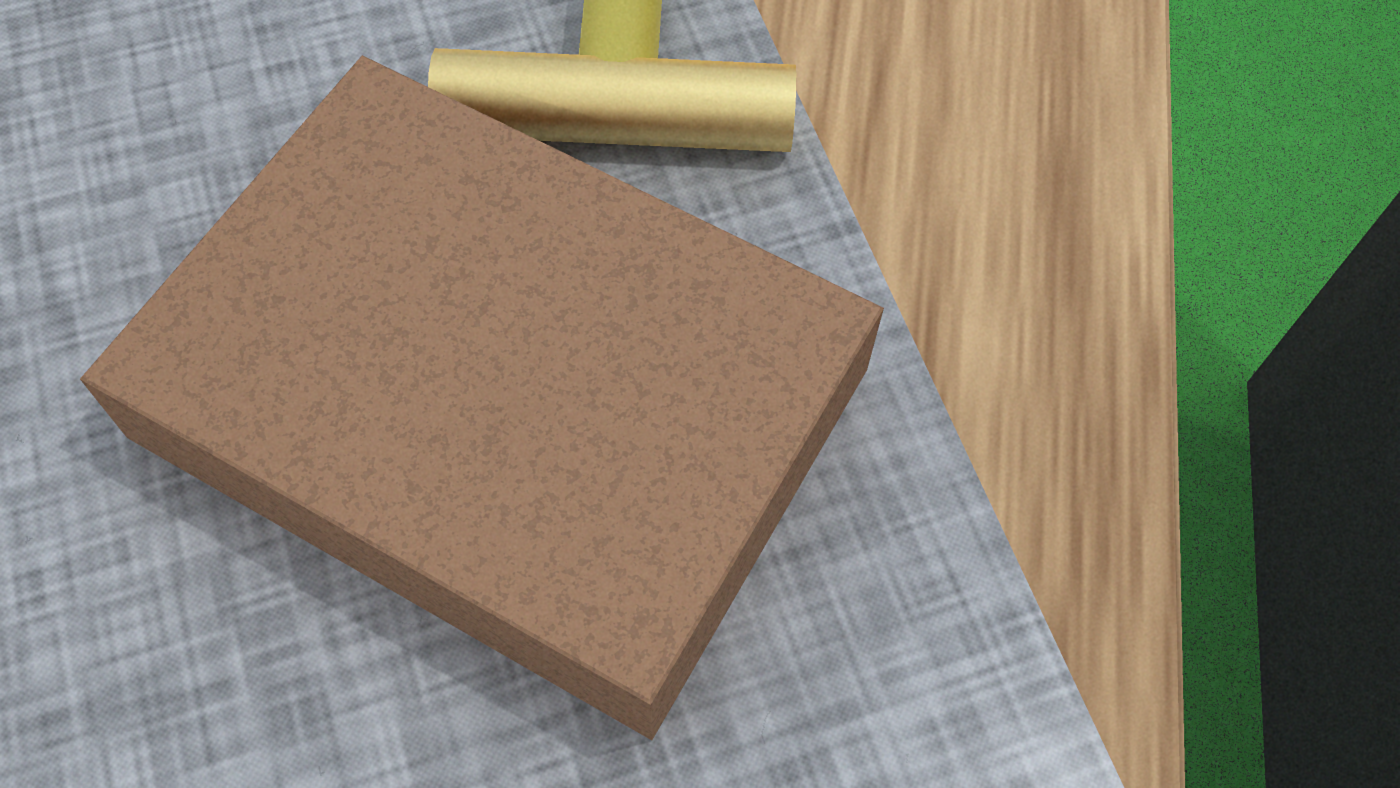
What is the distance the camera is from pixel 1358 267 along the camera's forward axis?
1.114m

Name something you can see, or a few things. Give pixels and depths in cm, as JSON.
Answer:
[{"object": "hammer", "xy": [624, 88], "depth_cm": 42.2}]

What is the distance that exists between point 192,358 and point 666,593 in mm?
138

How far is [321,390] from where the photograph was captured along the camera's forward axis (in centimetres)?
36.1

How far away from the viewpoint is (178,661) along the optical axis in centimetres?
36.6

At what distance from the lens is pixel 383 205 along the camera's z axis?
387 mm

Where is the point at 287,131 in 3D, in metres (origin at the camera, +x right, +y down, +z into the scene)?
(-0.130, -0.083, 0.443)

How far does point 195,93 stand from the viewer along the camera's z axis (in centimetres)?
44.9

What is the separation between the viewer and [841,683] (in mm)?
367

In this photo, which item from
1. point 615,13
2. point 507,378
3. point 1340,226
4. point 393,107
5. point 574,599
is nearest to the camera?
point 574,599

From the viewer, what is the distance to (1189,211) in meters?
1.422

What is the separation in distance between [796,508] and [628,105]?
0.132m

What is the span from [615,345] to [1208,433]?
3.492ft

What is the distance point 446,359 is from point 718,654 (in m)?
0.105

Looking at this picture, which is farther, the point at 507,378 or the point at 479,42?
the point at 479,42

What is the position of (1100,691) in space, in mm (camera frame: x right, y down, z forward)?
(105, 78, 369)

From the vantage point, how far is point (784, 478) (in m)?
0.355

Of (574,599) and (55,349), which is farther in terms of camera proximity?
(55,349)
